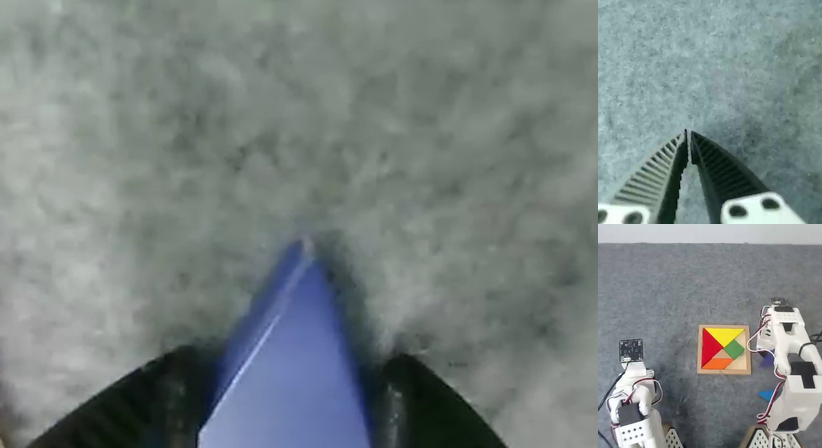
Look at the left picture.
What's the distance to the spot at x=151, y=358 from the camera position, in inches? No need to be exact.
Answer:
5 inches from the camera.
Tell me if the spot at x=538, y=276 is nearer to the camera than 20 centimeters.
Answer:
yes
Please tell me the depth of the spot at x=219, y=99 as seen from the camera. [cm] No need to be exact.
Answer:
I'd say 10 centimeters.
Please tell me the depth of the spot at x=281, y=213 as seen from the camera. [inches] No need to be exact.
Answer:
It's about 4 inches away.
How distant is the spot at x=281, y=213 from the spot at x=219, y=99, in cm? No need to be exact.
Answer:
~2 centimeters
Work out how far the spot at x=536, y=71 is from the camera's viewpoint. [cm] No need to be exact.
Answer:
Close to 10 centimeters.
